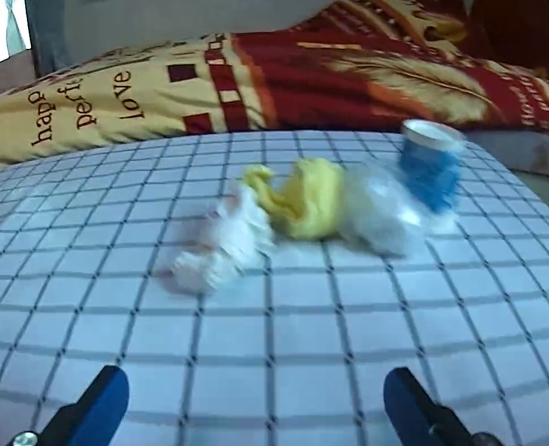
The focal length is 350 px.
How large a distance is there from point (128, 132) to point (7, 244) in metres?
0.284

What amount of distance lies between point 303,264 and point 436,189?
0.430 feet

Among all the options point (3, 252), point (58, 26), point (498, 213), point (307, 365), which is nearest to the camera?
point (307, 365)

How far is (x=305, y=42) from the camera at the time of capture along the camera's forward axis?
0.841 meters

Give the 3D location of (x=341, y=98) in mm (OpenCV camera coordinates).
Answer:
(108, -201, 519)

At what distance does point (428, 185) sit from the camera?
0.266 meters

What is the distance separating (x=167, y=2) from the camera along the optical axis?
1.587m

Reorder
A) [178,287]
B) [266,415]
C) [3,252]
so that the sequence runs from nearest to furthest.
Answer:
[266,415] → [178,287] → [3,252]

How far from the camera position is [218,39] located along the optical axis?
3.687 feet

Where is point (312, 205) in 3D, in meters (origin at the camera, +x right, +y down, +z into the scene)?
(0.027, -0.012, 0.242)

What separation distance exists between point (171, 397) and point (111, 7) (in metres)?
2.144

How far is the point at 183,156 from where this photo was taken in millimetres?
435

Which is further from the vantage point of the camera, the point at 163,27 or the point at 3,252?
the point at 163,27

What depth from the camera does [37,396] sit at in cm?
15.1

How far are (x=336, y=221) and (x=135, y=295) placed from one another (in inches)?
6.14

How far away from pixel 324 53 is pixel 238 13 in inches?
55.18

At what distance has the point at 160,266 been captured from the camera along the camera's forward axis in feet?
0.832

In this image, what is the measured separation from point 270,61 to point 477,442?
0.579m

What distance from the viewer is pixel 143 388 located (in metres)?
0.164

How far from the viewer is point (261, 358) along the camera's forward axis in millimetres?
184

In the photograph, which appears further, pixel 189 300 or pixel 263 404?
pixel 189 300

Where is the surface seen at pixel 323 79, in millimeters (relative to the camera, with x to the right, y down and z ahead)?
(80, -234, 519)

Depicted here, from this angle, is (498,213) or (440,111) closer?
(498,213)
